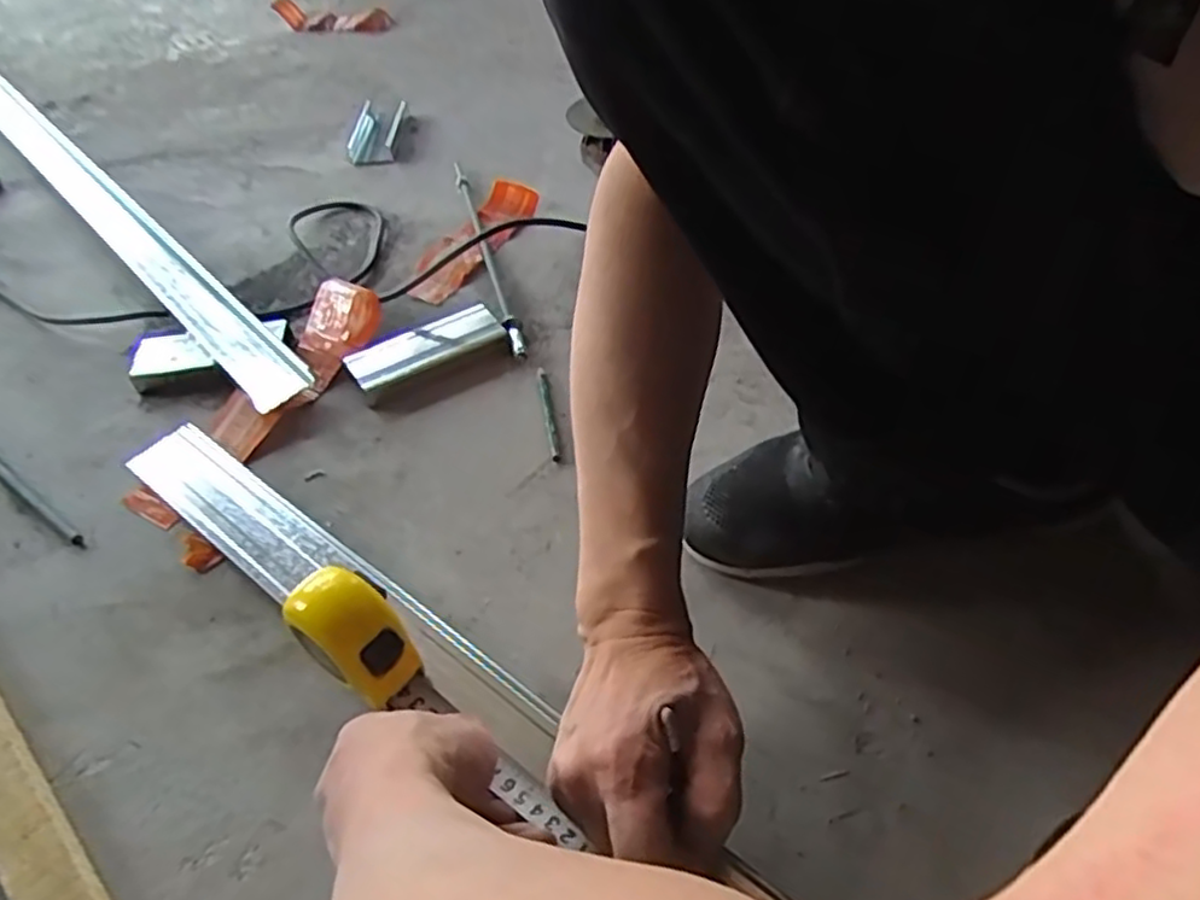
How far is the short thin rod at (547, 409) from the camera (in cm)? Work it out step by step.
Edge pixels: (540, 367), (558, 463)
True span ≈ 7.5 cm
Apparent span = √((558 - 540)² + (463 - 367)²) = 98 px
Focal length ≈ 800 px
Depth = focal length × true span / apparent span = 800 × 7.5 / 98 = 61.2 cm
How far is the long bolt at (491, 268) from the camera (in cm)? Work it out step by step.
Edge pixels: (457, 162), (522, 358)
True span ≈ 20.0 cm
Apparent span = √((522 - 457)² + (358 - 162)²) = 206 px
Depth = focal length × true span / apparent span = 800 × 20.0 / 206 = 77.7 cm
